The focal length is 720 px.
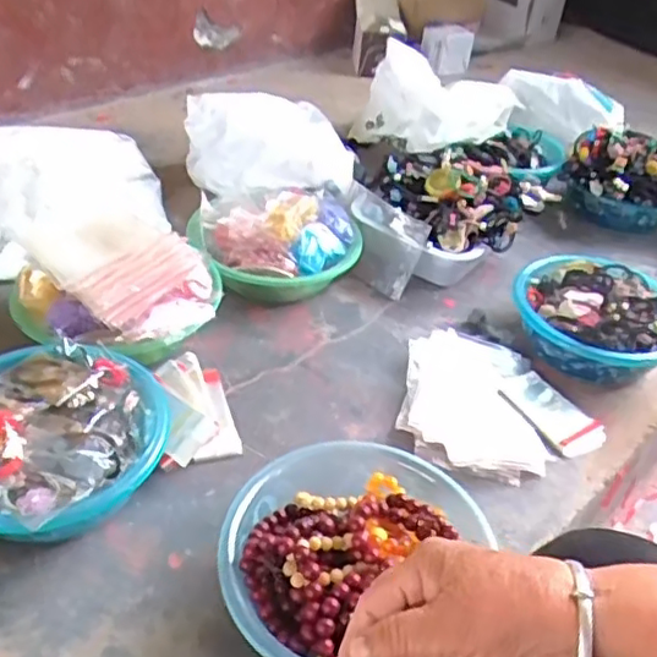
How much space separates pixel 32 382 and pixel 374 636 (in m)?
0.50

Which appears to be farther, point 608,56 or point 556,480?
point 608,56

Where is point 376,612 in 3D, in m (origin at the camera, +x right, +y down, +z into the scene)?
(0.024, 0.141, 0.357)

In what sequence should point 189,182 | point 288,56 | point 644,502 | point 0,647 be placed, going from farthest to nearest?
point 288,56
point 189,182
point 644,502
point 0,647

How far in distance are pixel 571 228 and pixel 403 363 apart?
46.8cm

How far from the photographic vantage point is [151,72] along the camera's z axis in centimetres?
161.3

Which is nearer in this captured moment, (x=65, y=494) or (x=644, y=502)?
(x=65, y=494)

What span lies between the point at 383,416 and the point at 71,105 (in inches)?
39.38

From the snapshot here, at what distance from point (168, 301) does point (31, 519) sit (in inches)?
12.29

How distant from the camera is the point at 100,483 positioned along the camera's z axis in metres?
0.64

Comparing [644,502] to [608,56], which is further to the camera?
[608,56]

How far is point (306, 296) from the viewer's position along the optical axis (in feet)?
3.22

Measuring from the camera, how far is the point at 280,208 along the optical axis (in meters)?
1.00

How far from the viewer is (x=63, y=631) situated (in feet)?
2.00

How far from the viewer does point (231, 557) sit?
600 millimetres

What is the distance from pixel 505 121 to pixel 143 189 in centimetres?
70.7

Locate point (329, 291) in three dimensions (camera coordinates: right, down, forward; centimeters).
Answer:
(0.2, -5.3, 102.8)

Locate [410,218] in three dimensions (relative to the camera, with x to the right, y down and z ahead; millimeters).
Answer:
(115, -154, 1003)

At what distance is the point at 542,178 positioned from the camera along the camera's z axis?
4.166 feet

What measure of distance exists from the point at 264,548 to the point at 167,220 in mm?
696

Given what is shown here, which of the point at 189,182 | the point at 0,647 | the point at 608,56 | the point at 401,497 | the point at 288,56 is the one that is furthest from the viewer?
the point at 608,56

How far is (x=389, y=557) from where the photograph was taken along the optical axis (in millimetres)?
606

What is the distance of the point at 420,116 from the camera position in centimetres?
129.0
